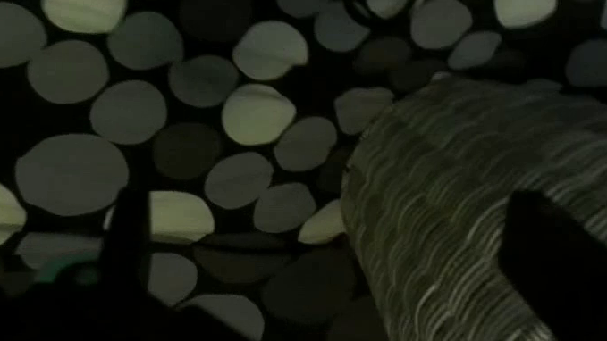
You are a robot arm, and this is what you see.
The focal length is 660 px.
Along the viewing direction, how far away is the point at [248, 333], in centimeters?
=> approx. 62.2 cm
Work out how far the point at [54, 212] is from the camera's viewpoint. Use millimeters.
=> approx. 511 mm
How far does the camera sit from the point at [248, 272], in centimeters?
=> approx. 59.1 cm
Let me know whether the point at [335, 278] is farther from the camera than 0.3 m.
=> yes
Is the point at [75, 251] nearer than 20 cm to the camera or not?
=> no
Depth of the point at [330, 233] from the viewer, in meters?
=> approx. 0.593 m
